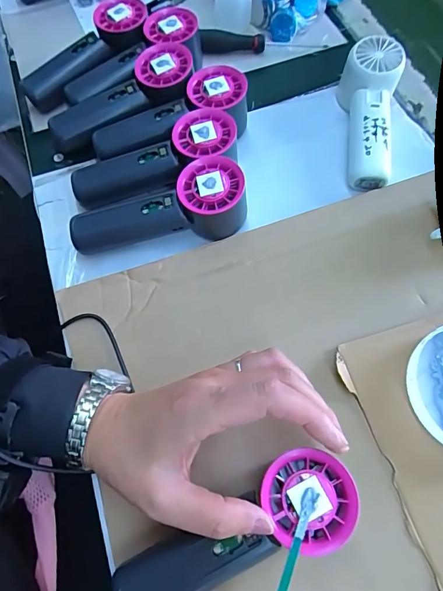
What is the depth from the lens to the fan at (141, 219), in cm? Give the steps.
Opposite edges: (70, 220), (247, 201)
Real size across the line of sight ≈ 15.7 cm
Size in the image = √((247 - 70)² + (220 - 201)²) = 178 px
Focal length ≈ 400 px
Distance from the camera = focal length × real size / size in the image = 400 × 15.7 / 178 = 35.3 cm
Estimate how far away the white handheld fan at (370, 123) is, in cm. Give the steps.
Opposite edges: (377, 35), (356, 191)
Real size across the line of sight ≈ 15.4 cm
Size in the image = √((377 - 356)² + (191 - 35)²) = 157 px
Distance from the camera = focal length × real size / size in the image = 400 × 15.4 / 157 = 39.2 cm
